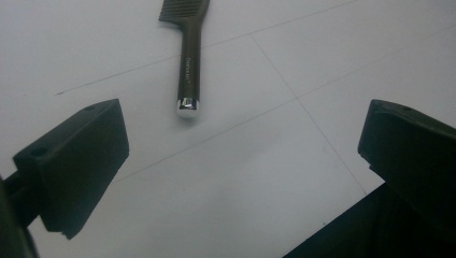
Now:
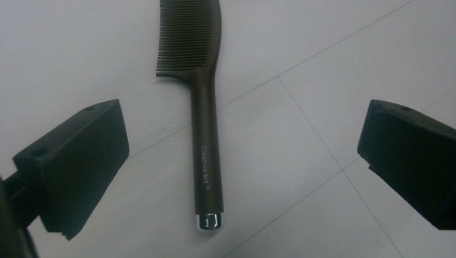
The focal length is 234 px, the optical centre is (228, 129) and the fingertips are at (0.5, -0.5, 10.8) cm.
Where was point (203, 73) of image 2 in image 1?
[194, 19]
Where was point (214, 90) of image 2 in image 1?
[201, 33]
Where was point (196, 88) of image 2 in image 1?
[187, 30]
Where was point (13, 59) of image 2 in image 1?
out of view
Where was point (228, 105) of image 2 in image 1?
[211, 47]
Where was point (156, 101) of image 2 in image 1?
[156, 37]
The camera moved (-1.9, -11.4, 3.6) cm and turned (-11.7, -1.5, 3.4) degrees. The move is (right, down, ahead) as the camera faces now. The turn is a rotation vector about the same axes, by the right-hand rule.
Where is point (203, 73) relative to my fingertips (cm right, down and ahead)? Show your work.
Same point in image 1: (194, 19)
Lens distortion: small
Without the rotation = (194, 19) rotated by (11.7, 1.5, -3.4) degrees = (187, -43)
Shift in y = -43 - 73 = -116 px
Pixels from centre = -43 - 129 = -172 px
Depth = (focal length × move down - pixels from centre × move ahead) / shift = (234 × (-11.4) - (-172) × 3.6) / (-116) = (-2667.6 - (-619.2)) / (-116) = -2048.4 / (-116) = 17.7 cm
Right of the camera = (x - centre x) × depth / focal length = (203 - 228) × 17.7 / 234 = -1.9 cm
Down from the camera = (y - centre y) × depth / focal length = (73 - 129) × 17.7 / 234 = -4.2 cm
Offset = (right, down, depth) - fingertips = (-1.9, -4.2, 17.7) - (0.5, -0.5, 10.8) = (-2.4, -3.7, 6.9) cm
Between the fingers? no
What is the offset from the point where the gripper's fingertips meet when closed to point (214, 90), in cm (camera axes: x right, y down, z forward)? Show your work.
Same point in image 1: (201, 33)
Lens distortion: small
Without the rotation = (201, 33) rotated by (11.7, 1.5, -3.4) degrees = (197, -27)
Shift in y = -27 - 90 = -117 px
Pixels from centre = -27 - 129 = -156 px
Depth = (focal length × move down - pixels from centre × move ahead) / shift = (234 × (-11.4) - (-156) × 3.6) / (-117) = (-2667.6 - (-561.6)) / (-117) = -2106 / (-117) = 18.0 cm
Right of the camera = (x - centre x) × depth / focal length = (214 - 228) × 18.0 / 234 = -1.1 cm
Down from the camera = (y - centre y) × depth / focal length = (90 - 129) × 18.0 / 234 = -3.0 cm
Offset = (right, down, depth) - fingertips = (-1.1, -3.0, 18.0) - (0.5, -0.5, 10.8) = (-1.6, -2.5, 7.2) cm
Between the fingers? no
